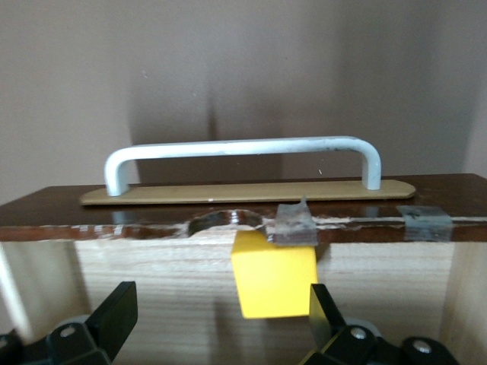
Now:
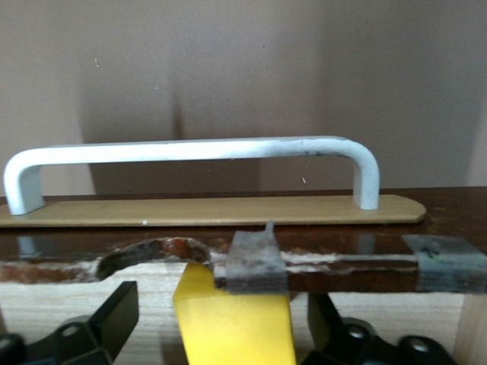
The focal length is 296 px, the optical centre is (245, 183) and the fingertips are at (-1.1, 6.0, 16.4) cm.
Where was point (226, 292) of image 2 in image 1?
[271, 247]
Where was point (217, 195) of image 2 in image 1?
[258, 181]
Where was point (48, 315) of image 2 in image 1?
[119, 278]
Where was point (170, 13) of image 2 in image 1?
[207, 31]
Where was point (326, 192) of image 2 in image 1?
[341, 178]
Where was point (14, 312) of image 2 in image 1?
[93, 276]
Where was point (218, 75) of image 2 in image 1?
[246, 83]
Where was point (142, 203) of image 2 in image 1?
[203, 187]
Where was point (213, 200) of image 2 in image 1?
[256, 184]
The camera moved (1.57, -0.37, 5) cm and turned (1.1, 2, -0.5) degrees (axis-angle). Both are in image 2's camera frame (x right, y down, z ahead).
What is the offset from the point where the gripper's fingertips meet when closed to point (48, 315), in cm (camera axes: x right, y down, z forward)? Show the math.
Same point in image 1: (119, 278)
Lens distortion: small
With the camera's turn undone = (119, 278) rotated by (-1.1, -2, 0.5) degrees = (105, 285)
Parallax in x = 105 − 48 = 57 px
Pixels from centre = 105 − 245 = -140 px
Depth = (focal length × move right − pixels from centre × move ahead) / parallax = (296 × 1.57 − (-140) × 5) / 57 = (464.72 − (-700)) / 57 = 1164.72 / 57 = 20.4 cm
Right of the camera ≈ -13.8 cm
Down from the camera ≈ 9.2 cm
From the fingertips = (right, down, depth) − fingertips = (-13.8, 9.2, 20.4) − (-1.1, 6.0, 16.4) = (-12.7, 3.2, 4.0) cm
Is that point where the fingertips would close? no
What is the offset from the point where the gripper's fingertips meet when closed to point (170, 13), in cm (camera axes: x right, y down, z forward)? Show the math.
Same point in image 1: (207, 31)
Lens distortion: small
With the camera's turn undone = (207, 31) rotated by (-1.1, -2, 0.5) degrees = (198, 37)
Parallax in x = 198 − 170 = 28 px
Pixels from centre = 198 − 245 = -47 px
Depth = (focal length × move right − pixels from centre × move ahead) / parallax = (296 × 1.57 − (-47) × 5) / 28 = (464.72 − (-235)) / 28 = 699.72 / 28 = 25.0 cm
Right of the camera ≈ -6.4 cm
Down from the camera ≈ -14.6 cm
From the fingertips = (right, down, depth) − fingertips = (-6.4, -14.6, 25.0) − (-1.1, 6.0, 16.4) = (-5.3, -20.6, 8.6) cm
Is that point where the fingertips would close? no
